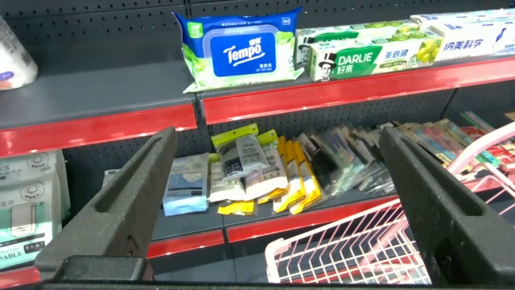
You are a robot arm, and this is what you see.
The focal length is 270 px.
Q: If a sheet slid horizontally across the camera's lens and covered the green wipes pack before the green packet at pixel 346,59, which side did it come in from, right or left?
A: left
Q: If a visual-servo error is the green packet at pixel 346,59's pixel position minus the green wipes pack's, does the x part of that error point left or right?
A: right
